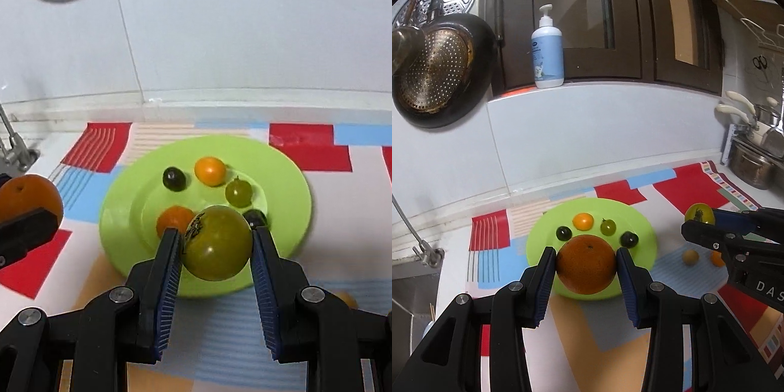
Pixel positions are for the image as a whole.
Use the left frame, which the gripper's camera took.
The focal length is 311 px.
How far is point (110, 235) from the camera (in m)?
0.288
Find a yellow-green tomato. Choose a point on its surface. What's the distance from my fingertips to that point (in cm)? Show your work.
Where the fingertips would meet: pixel (218, 238), depth ≈ 12.9 cm
Yellow-green tomato: pixel (219, 245), depth ≈ 10.6 cm
Ahead = object depth − fingertip depth = 10.6 − 12.9 = -2.3 cm
Right of the fingertips ≈ 0.0 cm
Down from the fingertips ≈ -0.4 cm
Straight-line distance = √(ahead² + right² + down²) = √((-2.3)² + 0.0² + (-0.4)²) = 2.3 cm
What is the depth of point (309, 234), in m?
0.283
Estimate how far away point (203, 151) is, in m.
0.382
